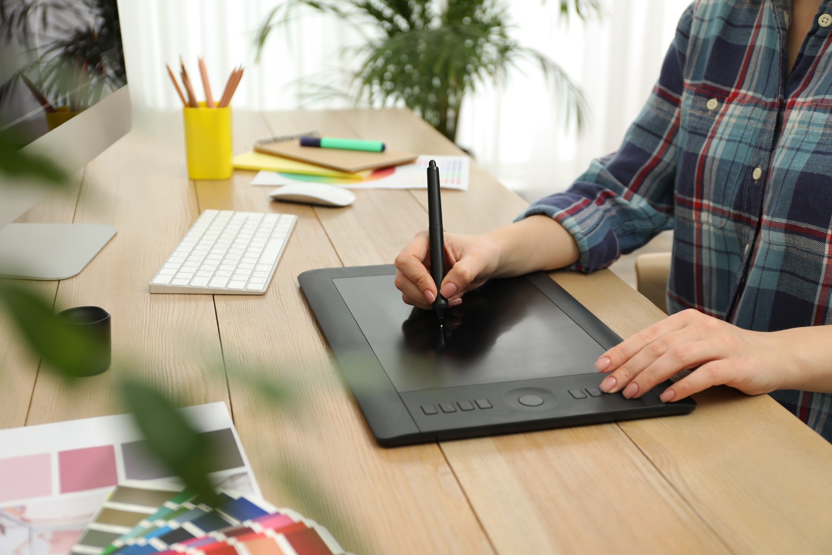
[request] Of the white keyboard and the white computer mouse, which is a longer way from the camera?
[reply] the white computer mouse
[request] Of the stylus pen and the brown notebook cover, which is a longer way from the camera?
[reply] the brown notebook cover
[request] Of the graphic drawing tablet and the green marker, which is a longer way from the camera?
[reply] the green marker
[request] Is the separation between the surface at x=584, y=460 and the camera under 20 in?
[reply] no
[request] dist the white keyboard at x=225, y=255 to the green marker at x=343, y=144?
[reply] 18.2 in
[request] need distance the stylus pen at x=436, y=240 to the graphic drawing tablet at x=471, y=361
[reply] 6.2 in
